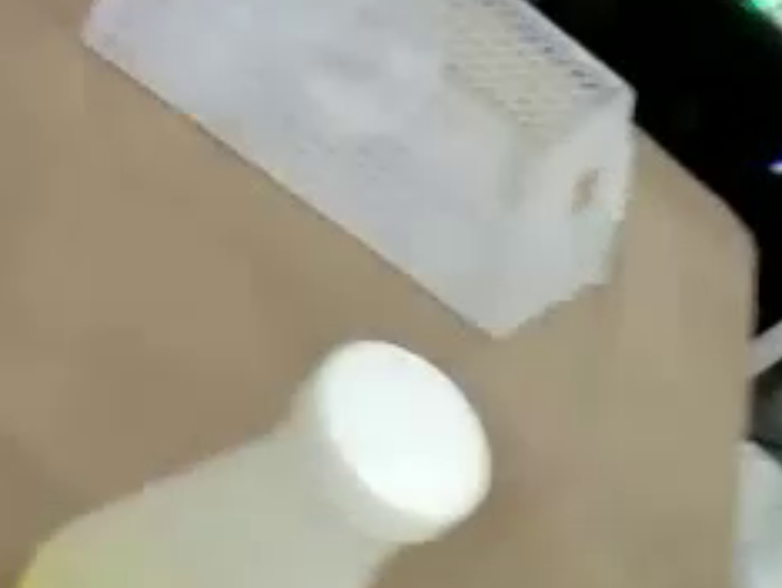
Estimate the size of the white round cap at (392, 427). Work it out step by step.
Actual size ~ 5.2 cm
Opposite edges: (352, 346), (443, 528)
Size in the image = sqrt((443 - 352)**2 + (528 - 346)**2) = 203 px
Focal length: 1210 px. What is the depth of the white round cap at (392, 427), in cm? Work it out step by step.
Depth = focal length * actual size / size in the image = 1210 * 5.2 / 203 = 31.0 cm
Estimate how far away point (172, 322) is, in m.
0.503
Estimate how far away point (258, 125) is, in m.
0.569
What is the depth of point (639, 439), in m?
0.677
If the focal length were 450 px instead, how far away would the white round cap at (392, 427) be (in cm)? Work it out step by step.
Depth = focal length * actual size / size in the image = 450 * 5.2 / 203 = 11.5 cm
